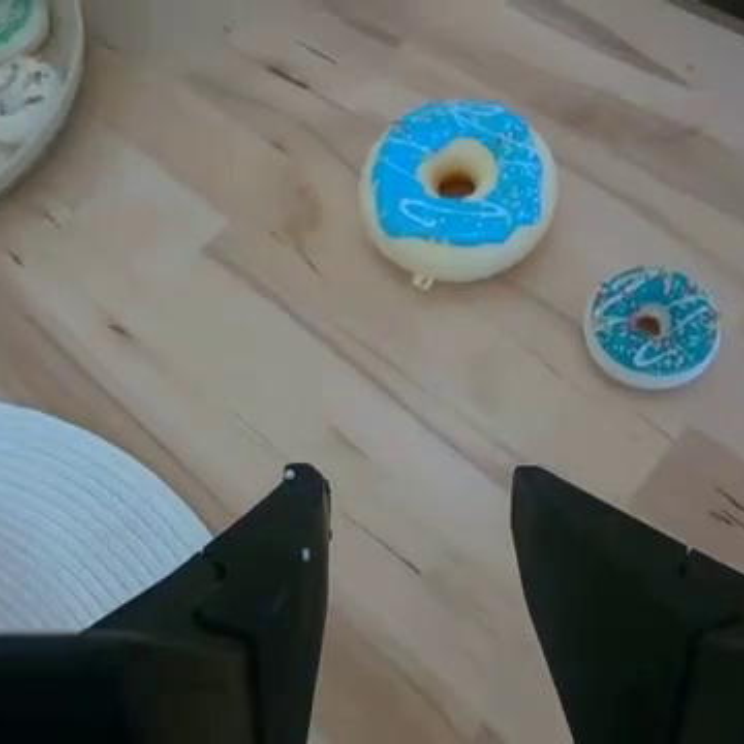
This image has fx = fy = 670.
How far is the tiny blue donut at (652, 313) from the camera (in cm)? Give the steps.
Real size ≈ 4.8 cm
Edge pixels: (585, 328), (720, 328)
Size in the image = 720 - 585 = 135 px
Depth = focal length * real size / size in the image = 670 * 4.8 / 135 = 23.8 cm
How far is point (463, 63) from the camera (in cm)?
33.2
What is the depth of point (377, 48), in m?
0.344
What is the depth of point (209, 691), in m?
0.048
